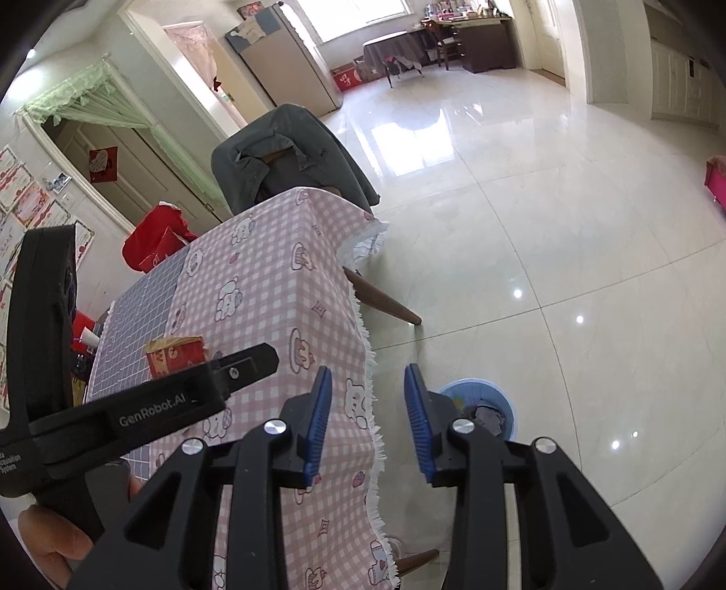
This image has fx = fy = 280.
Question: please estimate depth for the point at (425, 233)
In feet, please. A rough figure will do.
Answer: 4

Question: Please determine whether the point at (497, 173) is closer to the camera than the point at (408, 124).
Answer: yes

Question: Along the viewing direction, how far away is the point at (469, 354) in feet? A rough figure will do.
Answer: 3

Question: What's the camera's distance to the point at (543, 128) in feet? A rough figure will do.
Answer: 4

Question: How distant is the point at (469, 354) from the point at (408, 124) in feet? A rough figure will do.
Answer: 7

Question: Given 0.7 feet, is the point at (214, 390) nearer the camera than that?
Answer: yes

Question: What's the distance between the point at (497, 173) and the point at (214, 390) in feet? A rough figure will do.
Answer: 5

